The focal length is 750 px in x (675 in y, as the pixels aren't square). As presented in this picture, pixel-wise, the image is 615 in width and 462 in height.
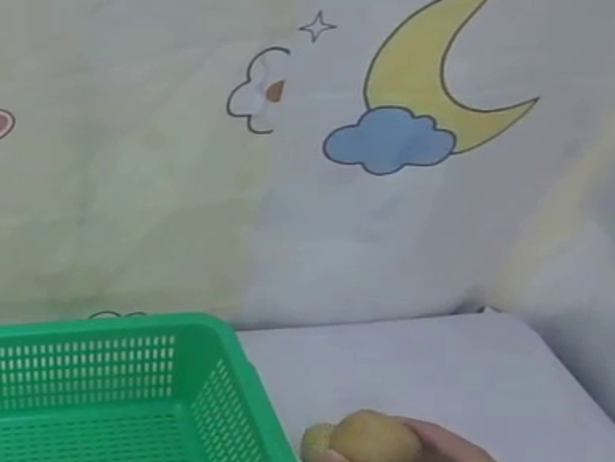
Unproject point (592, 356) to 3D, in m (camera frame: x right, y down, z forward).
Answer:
(0.256, 0.134, 0.885)

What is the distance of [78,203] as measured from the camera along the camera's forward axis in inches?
25.21

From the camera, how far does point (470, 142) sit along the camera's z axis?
748mm

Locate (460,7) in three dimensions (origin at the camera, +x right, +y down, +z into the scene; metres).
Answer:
(0.110, -0.190, 0.645)

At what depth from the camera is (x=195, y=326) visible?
688 mm

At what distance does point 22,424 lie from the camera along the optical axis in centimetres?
66.8

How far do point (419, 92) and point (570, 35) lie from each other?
0.399 ft

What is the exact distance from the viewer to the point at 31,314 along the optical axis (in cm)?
71.4

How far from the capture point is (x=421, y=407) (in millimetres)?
896

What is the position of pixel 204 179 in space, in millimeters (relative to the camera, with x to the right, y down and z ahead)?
(-88, -51, 690)

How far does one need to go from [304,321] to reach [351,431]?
0.372m

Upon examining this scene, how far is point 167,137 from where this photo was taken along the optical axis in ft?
2.082

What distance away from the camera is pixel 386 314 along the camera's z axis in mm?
925

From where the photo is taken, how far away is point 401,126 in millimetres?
708
